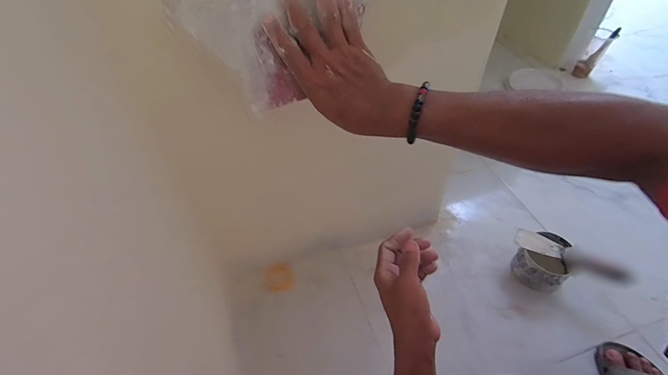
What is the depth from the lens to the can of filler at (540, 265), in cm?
73.5
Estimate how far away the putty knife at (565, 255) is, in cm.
67.6
